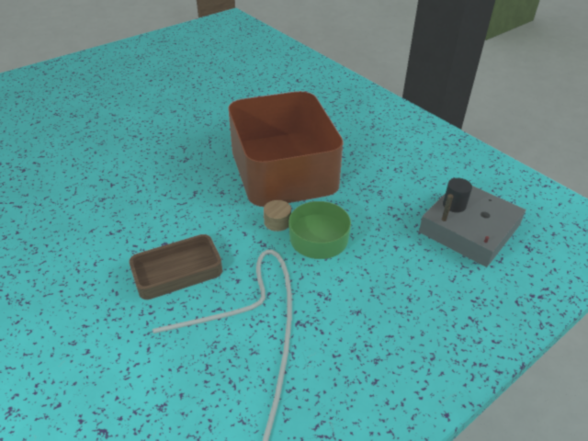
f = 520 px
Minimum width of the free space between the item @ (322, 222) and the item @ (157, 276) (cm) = 9.3cm
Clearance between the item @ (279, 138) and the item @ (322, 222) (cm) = 3.8cm
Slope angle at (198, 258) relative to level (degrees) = 0°
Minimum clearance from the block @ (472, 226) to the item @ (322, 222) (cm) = 9.4cm
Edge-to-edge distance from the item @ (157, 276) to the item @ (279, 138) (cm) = 9.6cm
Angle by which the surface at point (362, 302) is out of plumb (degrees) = 90°
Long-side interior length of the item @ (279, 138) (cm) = 16.3cm
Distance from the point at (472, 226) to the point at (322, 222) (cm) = 19.1cm
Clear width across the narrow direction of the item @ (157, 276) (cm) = 5.2cm
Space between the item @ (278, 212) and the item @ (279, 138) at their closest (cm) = 1.5cm
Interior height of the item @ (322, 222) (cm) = 2.2cm
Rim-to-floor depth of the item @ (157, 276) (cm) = 1.5cm
